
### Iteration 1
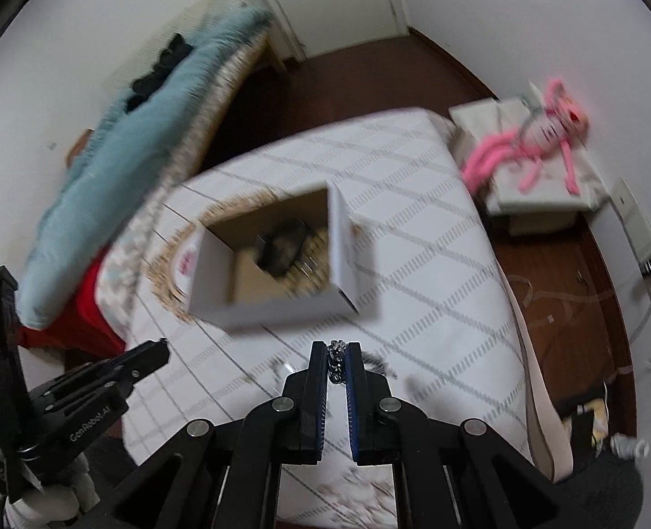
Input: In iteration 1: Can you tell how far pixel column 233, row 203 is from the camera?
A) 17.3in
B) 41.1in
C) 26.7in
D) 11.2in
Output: A) 17.3in
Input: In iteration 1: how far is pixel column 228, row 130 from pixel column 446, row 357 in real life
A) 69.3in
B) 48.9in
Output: A) 69.3in

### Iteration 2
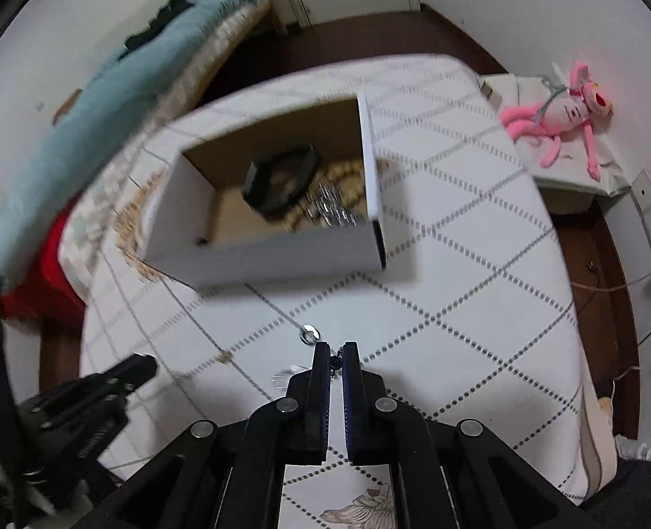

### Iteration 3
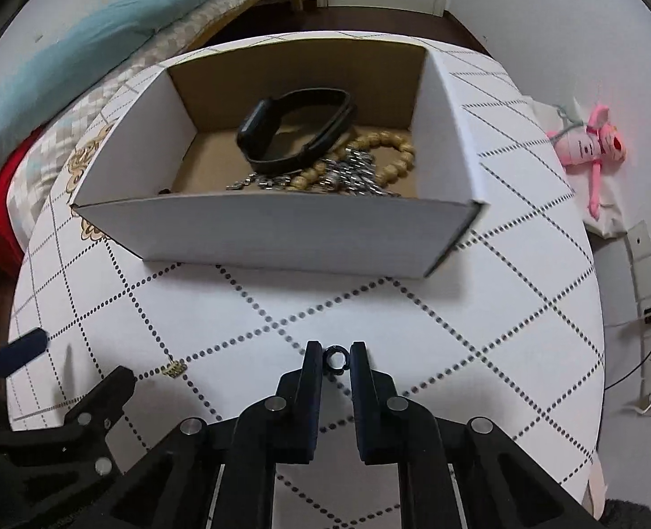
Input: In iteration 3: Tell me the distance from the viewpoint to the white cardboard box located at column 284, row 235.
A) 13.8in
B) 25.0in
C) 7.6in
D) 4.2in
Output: D) 4.2in
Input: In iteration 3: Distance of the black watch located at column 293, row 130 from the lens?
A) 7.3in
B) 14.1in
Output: A) 7.3in
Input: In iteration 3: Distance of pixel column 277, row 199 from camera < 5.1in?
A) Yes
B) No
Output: A) Yes
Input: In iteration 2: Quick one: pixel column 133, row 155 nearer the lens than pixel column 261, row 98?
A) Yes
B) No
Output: B) No
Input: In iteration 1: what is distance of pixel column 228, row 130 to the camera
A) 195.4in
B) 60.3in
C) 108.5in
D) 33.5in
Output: B) 60.3in
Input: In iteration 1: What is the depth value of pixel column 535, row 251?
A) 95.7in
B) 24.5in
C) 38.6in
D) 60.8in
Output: B) 24.5in
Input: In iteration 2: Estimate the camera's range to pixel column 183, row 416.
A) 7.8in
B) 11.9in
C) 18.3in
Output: A) 7.8in
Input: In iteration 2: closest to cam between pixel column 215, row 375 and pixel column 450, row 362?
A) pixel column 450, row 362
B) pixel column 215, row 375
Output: A) pixel column 450, row 362
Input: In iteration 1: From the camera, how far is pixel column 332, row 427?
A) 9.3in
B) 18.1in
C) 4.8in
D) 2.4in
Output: A) 9.3in
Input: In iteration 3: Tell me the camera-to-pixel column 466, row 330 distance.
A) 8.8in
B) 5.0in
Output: B) 5.0in
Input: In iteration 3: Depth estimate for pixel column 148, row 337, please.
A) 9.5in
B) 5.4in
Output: B) 5.4in
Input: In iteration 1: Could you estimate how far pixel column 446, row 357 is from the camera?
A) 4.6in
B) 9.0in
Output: B) 9.0in
